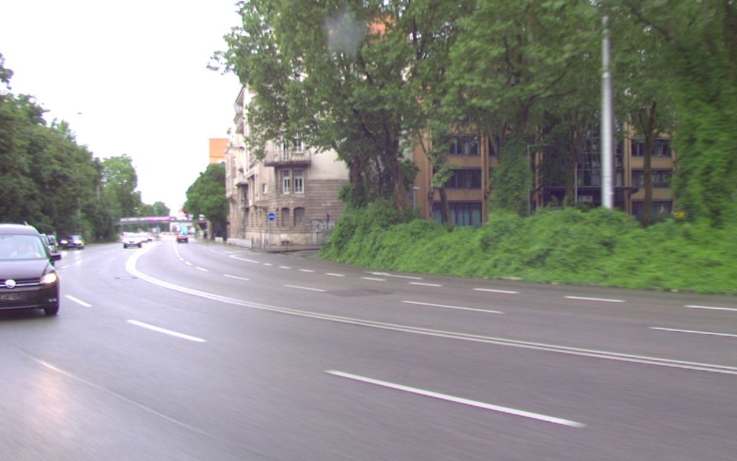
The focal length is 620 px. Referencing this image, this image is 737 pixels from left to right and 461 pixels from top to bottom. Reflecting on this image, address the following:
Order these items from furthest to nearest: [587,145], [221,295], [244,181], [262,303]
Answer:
[244,181] > [587,145] > [221,295] > [262,303]

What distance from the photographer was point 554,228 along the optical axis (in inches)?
859

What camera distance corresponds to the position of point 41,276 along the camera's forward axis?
12.9m

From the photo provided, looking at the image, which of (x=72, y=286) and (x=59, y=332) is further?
(x=72, y=286)

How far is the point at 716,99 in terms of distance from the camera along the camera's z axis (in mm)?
19907

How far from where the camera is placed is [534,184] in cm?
2661

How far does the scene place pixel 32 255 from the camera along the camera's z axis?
13.6m

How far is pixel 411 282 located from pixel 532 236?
5156 millimetres

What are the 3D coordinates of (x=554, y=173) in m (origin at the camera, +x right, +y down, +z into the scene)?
(17.08, -5.09, 56.14)

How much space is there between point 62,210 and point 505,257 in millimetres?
60199

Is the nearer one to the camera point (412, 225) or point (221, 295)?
point (221, 295)

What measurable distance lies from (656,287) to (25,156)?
2212 inches

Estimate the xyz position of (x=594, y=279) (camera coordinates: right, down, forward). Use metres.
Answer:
(7.12, 1.51, 19.25)

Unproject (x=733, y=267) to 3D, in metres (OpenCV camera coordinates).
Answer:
(10.21, 0.99, 17.01)

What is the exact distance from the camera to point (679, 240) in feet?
61.7

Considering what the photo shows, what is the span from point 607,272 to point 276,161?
138ft

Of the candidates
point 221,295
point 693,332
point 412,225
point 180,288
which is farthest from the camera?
point 412,225

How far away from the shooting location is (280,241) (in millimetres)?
58821

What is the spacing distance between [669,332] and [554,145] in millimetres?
49032

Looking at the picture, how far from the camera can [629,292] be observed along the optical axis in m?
17.8

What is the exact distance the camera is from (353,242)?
34.7 meters

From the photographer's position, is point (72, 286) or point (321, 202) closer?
point (72, 286)

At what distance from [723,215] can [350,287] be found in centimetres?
1251
